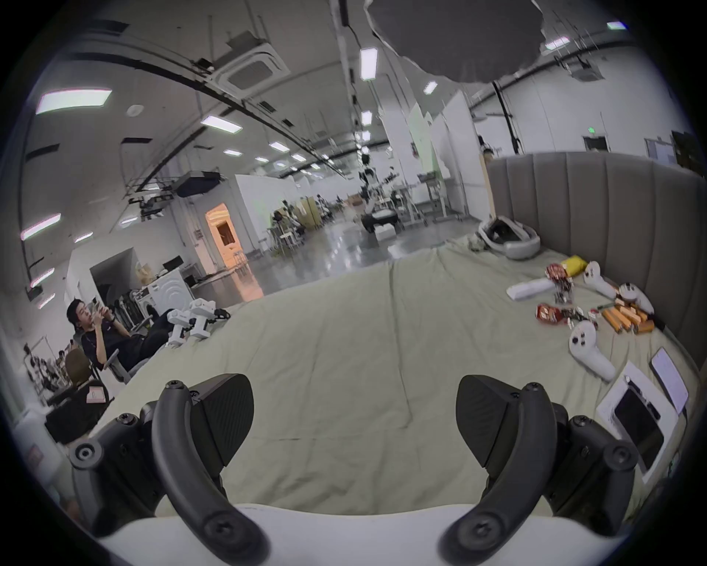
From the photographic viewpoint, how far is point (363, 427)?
0.294m

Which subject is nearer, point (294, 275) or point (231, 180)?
point (294, 275)

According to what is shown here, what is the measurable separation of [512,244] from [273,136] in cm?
775.0

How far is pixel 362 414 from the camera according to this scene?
1.050 feet

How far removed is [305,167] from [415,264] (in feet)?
23.644

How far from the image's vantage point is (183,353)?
28.37 inches

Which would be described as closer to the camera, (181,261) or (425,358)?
(425,358)

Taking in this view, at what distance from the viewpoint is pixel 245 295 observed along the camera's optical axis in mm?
3306

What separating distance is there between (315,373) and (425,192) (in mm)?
5000

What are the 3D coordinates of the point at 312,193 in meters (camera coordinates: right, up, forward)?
(-1.417, 3.130, 6.794)

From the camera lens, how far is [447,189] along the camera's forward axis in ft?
11.768

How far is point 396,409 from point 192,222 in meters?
8.235

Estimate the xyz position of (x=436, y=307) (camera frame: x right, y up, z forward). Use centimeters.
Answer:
(22.2, -6.4, 53.2)

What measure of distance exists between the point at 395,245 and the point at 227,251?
615.6cm

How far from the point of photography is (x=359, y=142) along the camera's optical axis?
6090 millimetres

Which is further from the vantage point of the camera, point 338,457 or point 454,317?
point 454,317

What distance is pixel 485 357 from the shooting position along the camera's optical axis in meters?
0.334

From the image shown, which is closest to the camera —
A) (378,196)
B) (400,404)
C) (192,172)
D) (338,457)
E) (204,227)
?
(338,457)

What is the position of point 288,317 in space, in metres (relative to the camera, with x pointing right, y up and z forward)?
(-0.245, -0.128, 0.754)

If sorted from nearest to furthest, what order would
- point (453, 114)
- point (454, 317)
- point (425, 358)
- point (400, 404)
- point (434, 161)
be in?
point (400, 404) < point (425, 358) < point (454, 317) < point (453, 114) < point (434, 161)

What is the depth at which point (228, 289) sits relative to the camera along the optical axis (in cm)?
411.8

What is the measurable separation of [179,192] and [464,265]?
7.606m

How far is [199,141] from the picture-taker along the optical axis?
13.983 ft
